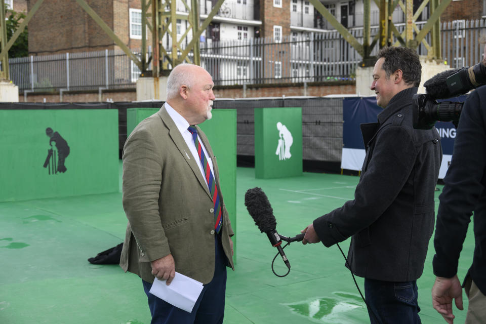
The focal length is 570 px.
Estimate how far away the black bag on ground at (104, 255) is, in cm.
625.8
